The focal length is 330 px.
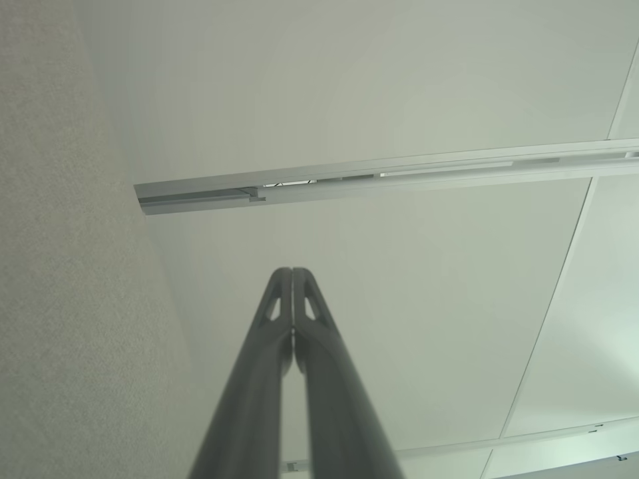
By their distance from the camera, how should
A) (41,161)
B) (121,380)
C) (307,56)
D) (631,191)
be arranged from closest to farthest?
(41,161) < (121,380) < (307,56) < (631,191)

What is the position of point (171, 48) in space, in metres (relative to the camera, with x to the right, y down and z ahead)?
(-0.217, -0.280, 0.454)

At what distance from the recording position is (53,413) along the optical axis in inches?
7.50

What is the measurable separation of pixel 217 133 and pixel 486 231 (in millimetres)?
509

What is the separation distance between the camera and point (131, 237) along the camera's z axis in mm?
330

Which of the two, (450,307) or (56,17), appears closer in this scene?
(56,17)

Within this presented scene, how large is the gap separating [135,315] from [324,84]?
15.78 inches

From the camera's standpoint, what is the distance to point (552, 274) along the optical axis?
0.714 meters

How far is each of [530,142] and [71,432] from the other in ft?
2.201

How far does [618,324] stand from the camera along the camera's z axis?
0.804m

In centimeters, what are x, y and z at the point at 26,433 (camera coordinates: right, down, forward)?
(-16.5, 11.0, 17.0)

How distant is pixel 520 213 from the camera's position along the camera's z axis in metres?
0.616

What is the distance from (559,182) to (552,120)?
12.7cm

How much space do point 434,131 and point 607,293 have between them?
0.569 metres

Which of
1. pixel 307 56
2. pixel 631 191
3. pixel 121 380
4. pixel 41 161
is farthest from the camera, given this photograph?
pixel 631 191

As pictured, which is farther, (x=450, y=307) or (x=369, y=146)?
(x=450, y=307)

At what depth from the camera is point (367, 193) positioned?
1.937 feet

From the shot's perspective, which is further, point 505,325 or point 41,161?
point 505,325

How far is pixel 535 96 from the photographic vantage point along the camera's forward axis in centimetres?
50.7

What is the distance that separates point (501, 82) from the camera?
1.619 feet

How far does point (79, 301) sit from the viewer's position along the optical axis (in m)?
0.227

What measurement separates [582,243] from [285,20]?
2.244 ft

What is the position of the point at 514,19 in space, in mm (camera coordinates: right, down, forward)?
(268, -304, 456)
